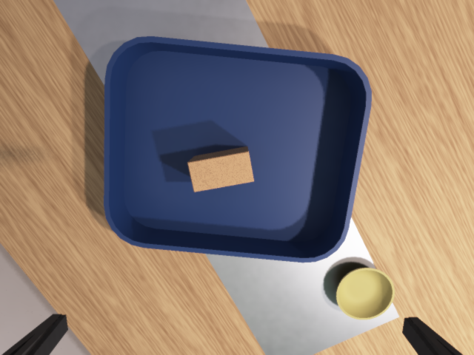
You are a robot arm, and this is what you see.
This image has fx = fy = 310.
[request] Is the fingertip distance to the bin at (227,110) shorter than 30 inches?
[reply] Yes
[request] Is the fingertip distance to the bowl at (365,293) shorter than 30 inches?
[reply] Yes
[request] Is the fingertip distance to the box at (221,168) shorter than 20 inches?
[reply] Yes
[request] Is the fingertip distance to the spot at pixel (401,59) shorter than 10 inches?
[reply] No
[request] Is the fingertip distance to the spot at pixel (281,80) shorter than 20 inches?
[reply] Yes
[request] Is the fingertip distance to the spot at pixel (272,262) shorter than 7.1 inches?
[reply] No
